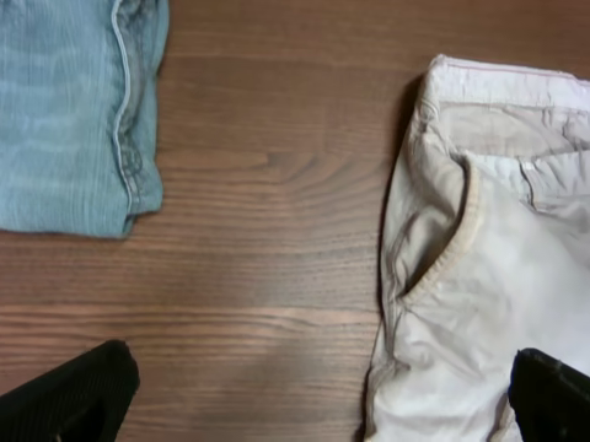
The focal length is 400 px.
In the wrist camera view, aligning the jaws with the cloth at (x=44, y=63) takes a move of 18.7 cm left and 5.1 cm up.
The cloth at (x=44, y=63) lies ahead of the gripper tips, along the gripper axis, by 21.4 cm.
